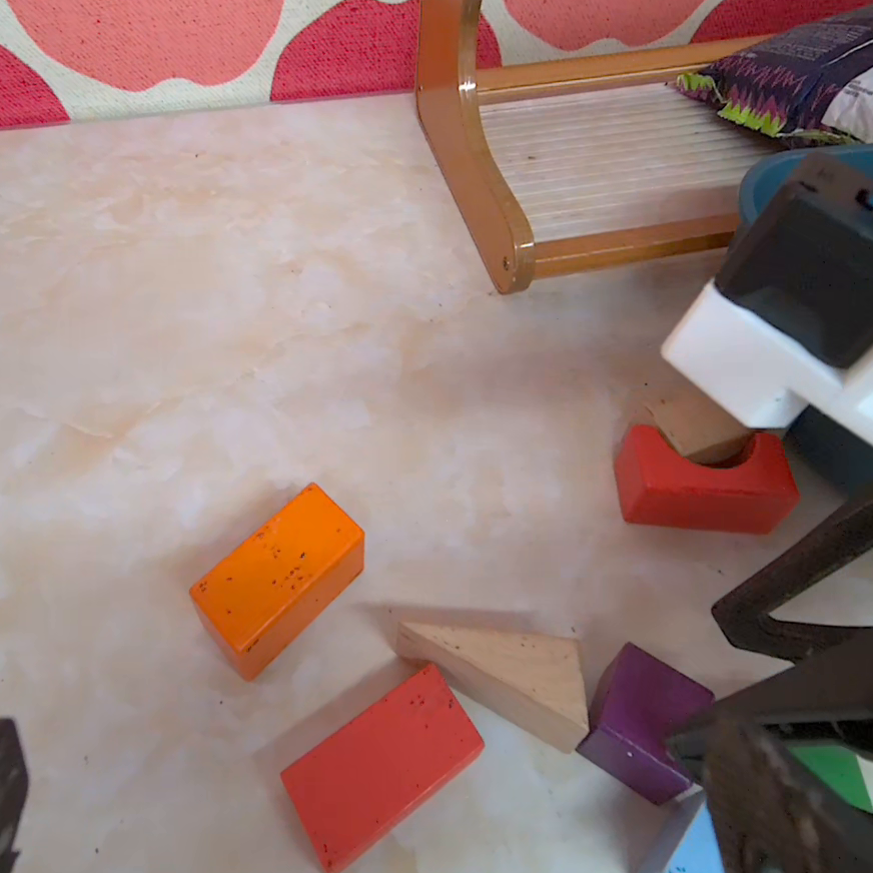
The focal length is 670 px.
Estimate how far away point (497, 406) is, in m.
0.317
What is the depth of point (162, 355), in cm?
33.8
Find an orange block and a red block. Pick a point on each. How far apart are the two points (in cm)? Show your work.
Orange block: pixel (291, 567), depth: about 23.7 cm
Red block: pixel (672, 492), depth: about 25.7 cm
Difference in the image plane: about 14.5 cm
Depth difference = 25.7 - 23.7 = 2.0 cm
Distance = sqrt(difference in the image plane^2 + depth difference^2) = sqrt(14.5^2 + 2.0^2) = 14.6 cm
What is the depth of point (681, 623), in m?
0.253
